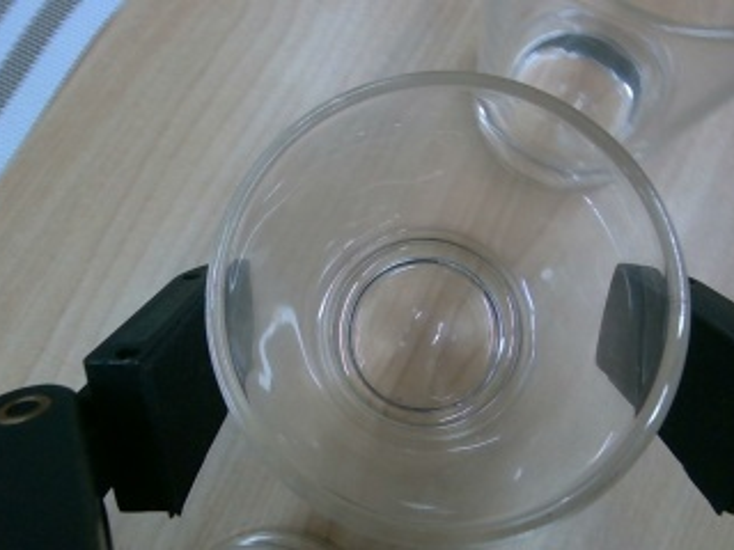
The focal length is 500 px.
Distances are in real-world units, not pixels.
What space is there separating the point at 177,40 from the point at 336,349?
0.426ft

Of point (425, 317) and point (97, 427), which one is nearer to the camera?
point (97, 427)

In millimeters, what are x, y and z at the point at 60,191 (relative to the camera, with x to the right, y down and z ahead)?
(-107, -29, 177)

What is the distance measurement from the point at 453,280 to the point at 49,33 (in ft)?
0.579

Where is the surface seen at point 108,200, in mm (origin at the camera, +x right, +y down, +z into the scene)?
(-90, -26, 175)

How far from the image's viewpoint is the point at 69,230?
0.572ft

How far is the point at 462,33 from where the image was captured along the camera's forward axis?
177 mm

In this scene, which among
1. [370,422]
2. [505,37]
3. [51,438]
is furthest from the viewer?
[505,37]

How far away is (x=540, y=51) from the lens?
170 mm

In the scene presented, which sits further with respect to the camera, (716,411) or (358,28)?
(358,28)

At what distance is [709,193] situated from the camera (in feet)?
0.522

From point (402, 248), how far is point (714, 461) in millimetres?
97

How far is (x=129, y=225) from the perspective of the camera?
0.173m

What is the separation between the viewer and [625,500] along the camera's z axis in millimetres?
144

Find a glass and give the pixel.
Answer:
(446,303)

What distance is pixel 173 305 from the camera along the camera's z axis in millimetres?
82

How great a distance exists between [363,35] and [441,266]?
0.299ft

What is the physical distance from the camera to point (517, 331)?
14.3cm
